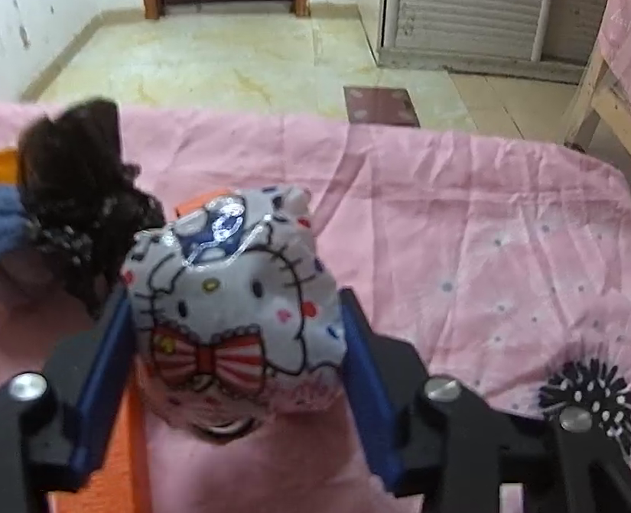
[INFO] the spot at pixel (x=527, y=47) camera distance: 1.829 m
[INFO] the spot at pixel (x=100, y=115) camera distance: 0.161 m
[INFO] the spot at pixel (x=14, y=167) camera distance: 0.205 m
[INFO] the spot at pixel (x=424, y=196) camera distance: 0.221 m
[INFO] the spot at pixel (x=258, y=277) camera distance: 0.103 m
